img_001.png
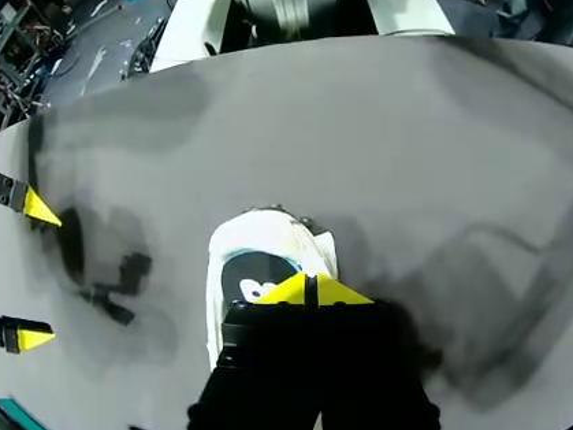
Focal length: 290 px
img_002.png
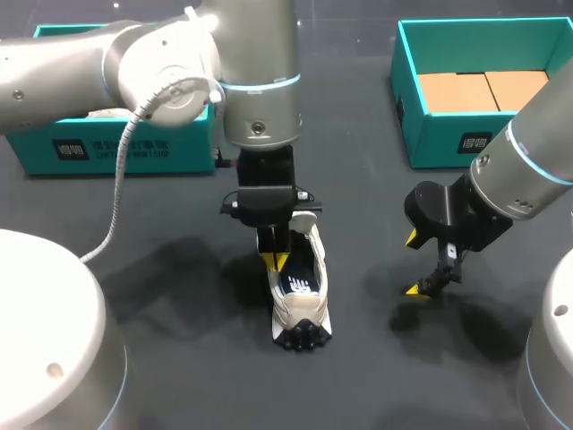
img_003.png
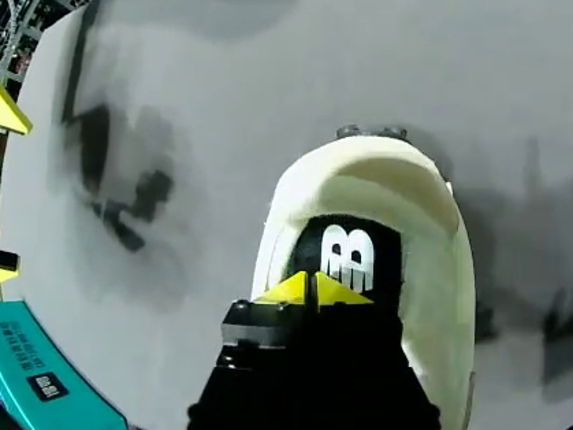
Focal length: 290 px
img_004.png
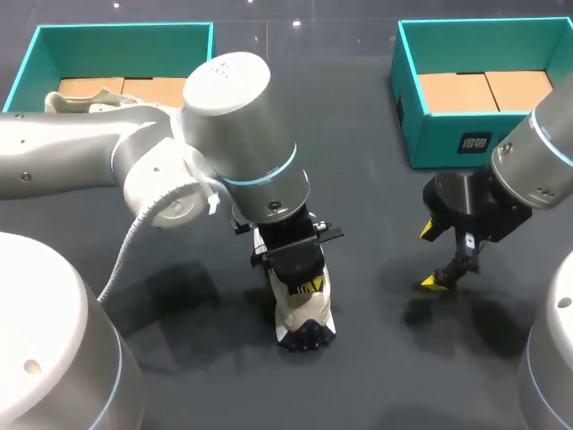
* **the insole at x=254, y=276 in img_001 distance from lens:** 17.7 cm.
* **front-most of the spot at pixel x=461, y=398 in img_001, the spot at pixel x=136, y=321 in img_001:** The spot at pixel x=461, y=398 in img_001.
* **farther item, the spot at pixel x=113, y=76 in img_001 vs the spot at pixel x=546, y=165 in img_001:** The spot at pixel x=113, y=76 in img_001.
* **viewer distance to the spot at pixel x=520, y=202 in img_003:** 14.2 cm.
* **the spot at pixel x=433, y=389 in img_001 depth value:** 21.1 cm.
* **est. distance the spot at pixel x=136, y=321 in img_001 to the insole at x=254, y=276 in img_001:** 20.2 cm.
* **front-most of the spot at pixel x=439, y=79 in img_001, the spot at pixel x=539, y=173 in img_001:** The spot at pixel x=539, y=173 in img_001.
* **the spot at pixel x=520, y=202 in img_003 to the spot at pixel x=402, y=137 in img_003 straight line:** 9.3 cm.
